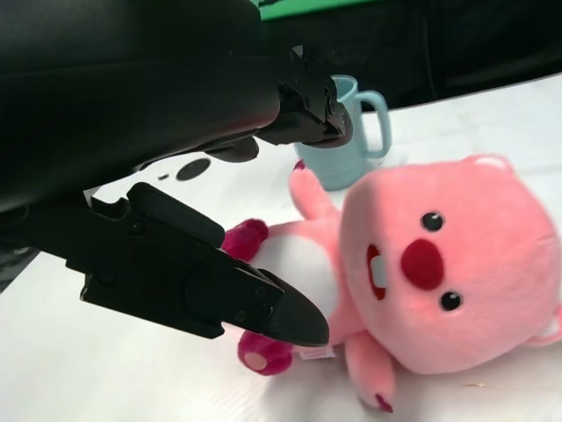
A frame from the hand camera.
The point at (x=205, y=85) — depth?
7.3 centimetres
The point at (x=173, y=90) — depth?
6.8 centimetres
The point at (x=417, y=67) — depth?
58.9 centimetres
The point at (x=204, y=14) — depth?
7.2 centimetres
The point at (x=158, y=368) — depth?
26.1 centimetres
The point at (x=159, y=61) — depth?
6.5 centimetres
